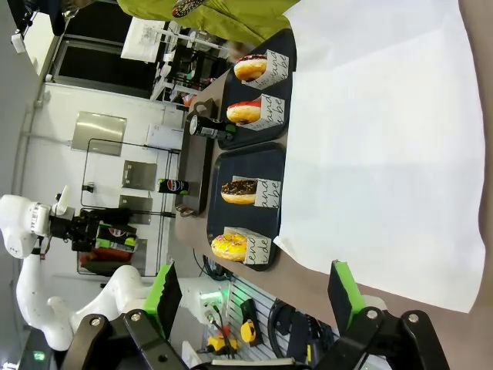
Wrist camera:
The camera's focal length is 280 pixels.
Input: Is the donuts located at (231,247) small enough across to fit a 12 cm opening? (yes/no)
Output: yes
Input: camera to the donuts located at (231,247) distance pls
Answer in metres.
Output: about 0.550 m
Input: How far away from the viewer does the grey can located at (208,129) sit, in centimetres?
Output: about 68.3 cm
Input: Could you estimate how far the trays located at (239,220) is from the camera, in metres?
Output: about 0.665 m
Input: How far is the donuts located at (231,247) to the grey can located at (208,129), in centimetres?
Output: about 30.3 cm
